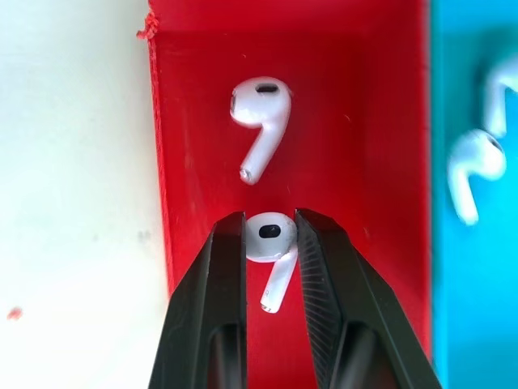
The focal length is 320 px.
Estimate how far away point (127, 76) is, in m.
0.12
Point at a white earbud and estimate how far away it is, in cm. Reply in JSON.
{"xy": [261, 101], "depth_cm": 11.1}
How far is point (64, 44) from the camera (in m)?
0.12
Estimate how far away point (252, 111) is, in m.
0.11
